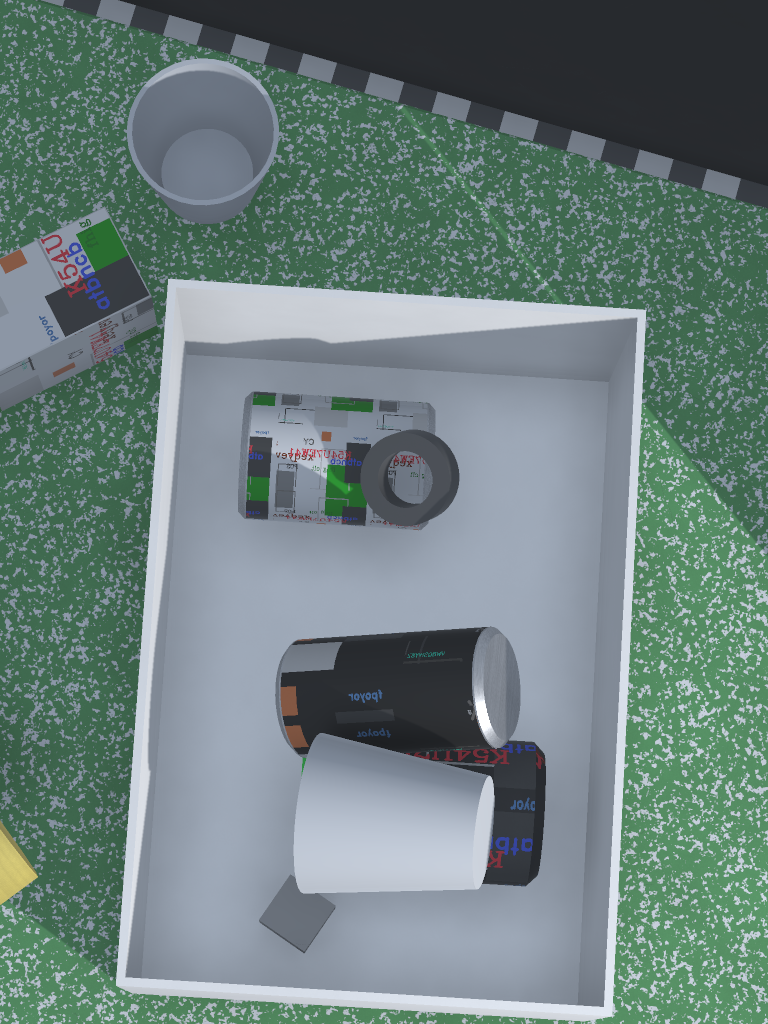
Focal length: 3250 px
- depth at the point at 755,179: 2.7m
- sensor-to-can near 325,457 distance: 1.8m
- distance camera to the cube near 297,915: 1.8m
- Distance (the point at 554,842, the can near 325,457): 0.3m
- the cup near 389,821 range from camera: 1.7m
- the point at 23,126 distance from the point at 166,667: 0.3m
